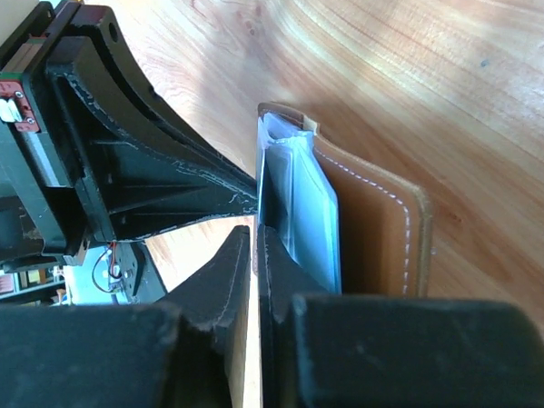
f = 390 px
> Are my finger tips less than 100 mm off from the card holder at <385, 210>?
yes
